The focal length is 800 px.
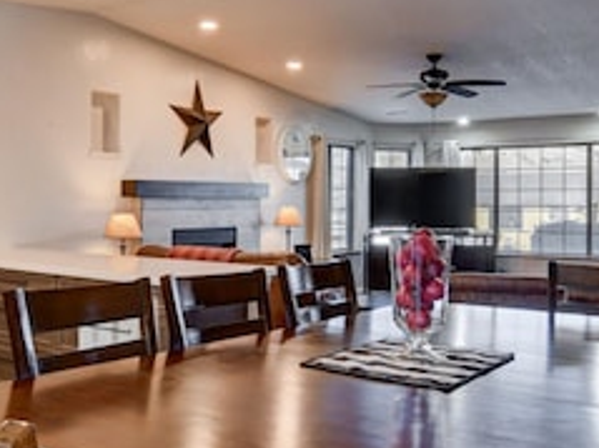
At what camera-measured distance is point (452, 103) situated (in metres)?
10.0

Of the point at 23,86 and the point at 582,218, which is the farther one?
the point at 582,218

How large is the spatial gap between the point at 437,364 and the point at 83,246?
5.18m

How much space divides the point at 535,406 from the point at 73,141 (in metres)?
5.57

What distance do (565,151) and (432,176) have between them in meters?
1.82

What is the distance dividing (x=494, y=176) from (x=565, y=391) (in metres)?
10.1

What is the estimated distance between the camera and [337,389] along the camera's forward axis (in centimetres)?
163

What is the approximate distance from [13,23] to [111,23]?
1.03 m

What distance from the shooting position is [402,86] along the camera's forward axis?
839 centimetres

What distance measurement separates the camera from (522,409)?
1.50 m

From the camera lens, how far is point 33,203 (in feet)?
20.2

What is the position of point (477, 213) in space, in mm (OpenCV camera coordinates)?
(2437, -156, 11496)

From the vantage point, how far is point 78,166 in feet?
21.5

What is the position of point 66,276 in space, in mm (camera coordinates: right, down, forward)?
(-1256, 279, 4219)

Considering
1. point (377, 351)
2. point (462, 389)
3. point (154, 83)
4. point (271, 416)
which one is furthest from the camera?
point (154, 83)

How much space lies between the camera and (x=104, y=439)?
4.05 feet

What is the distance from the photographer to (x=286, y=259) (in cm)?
537

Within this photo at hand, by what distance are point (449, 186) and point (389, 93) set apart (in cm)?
197

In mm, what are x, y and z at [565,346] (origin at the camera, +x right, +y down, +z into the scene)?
(678, 314, 2170)

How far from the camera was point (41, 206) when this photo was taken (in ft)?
20.5

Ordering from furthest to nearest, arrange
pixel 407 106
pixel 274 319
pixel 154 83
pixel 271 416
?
pixel 407 106 > pixel 154 83 > pixel 274 319 > pixel 271 416

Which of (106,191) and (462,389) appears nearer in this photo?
(462,389)

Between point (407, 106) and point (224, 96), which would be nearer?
point (224, 96)
